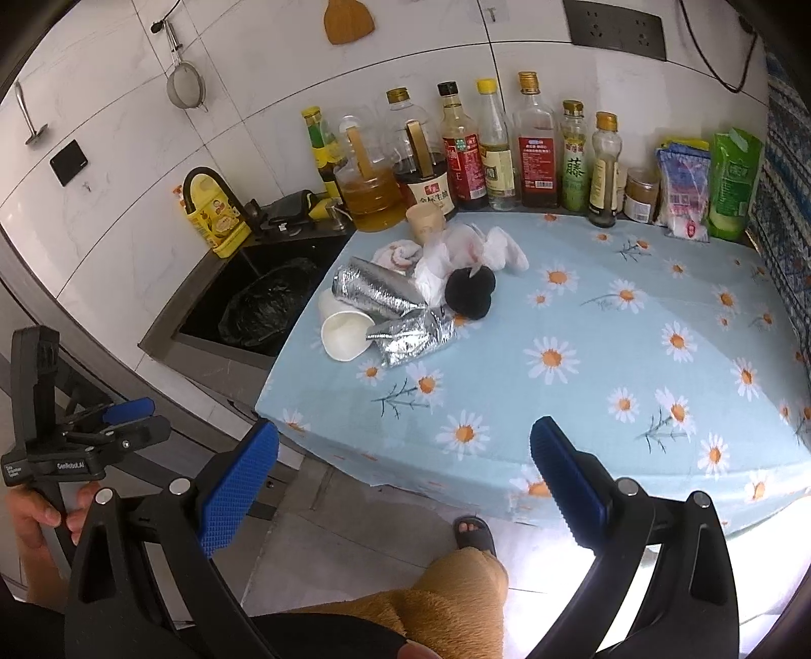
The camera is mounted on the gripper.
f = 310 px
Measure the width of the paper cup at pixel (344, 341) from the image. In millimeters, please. 69 millimetres.
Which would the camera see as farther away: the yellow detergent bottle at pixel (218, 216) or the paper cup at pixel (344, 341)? The yellow detergent bottle.
